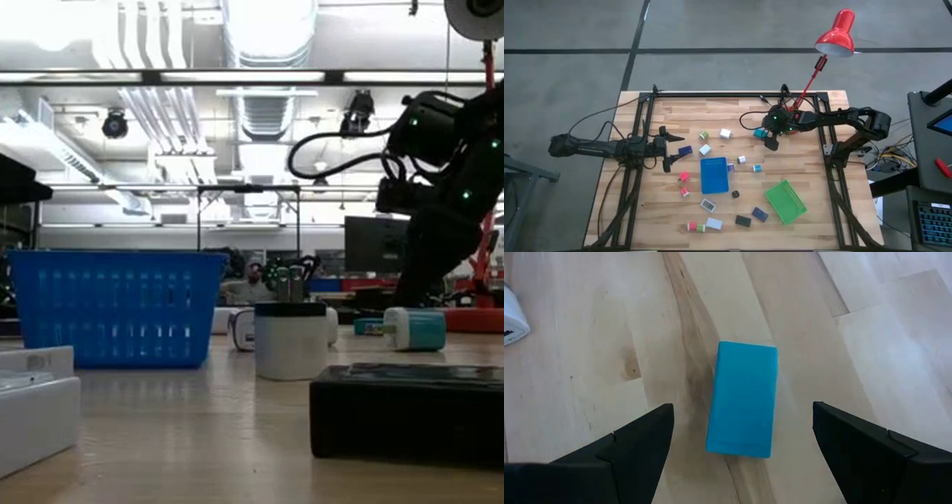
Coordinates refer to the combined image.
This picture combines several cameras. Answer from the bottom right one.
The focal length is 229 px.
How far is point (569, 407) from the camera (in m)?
0.147
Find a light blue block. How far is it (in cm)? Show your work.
Pixel: (743, 400)
Edge pixels: (737, 454), (750, 344)
Size in pixels = √((750 − 737)² + (454 − 344)²) = 111 px
Physical size ≈ 6.3 cm
Distance from the camera = focal length × physical size ÷ size in pixels = 229 × 6.3 ÷ 111 = 13.0 cm
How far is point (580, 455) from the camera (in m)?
0.061
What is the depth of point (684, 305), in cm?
16.1
